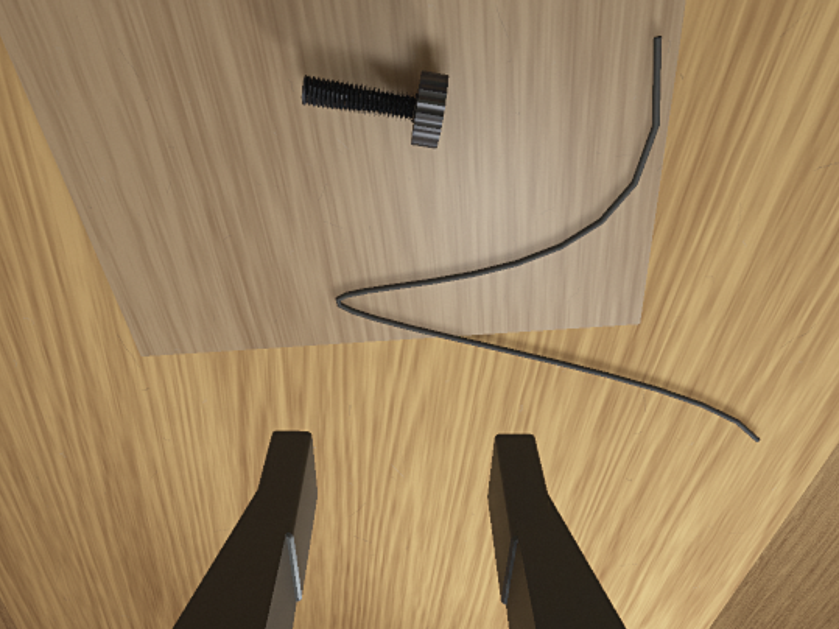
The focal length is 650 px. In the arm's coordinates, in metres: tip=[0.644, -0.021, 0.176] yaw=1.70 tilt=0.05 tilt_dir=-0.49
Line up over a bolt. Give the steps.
Bolt: at (361, 98)
Going straight down, the gripper lands at: (419, 142)
Offset right in the picture ≈ -0.023 m
Offset up in the picture ≈ 0.022 m
Picture right, in the arm's axes = (cos(yaw), sin(yaw)) = (cos(1.70), sin(1.70)) = (-0.129, 0.992)
Picture up, in the arm's axes = (-sin(yaw), cos(yaw)) = (-0.992, -0.129)
Move = offset right · picture right + offset up · picture up = -0.023 · (-0.129, 0.992) + 0.022 · (-0.992, -0.129) = (-0.019, -0.026) m
New position = tip + move = (0.644, -0.021) + (-0.019, -0.026) = (0.625, -0.047) m
Distance to move = √((-0.019)² + (-0.026)²) = 0.032 m
Already lined up (within 0.02 m)? 0.032 ≥ 0.02, so no
